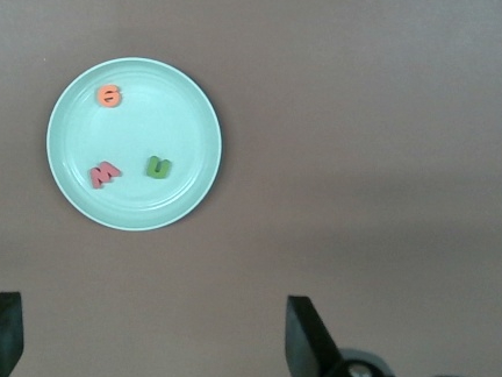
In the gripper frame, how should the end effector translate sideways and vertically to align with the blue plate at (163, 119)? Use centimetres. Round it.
left by 1, up by 4
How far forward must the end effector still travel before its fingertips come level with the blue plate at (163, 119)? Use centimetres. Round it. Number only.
37
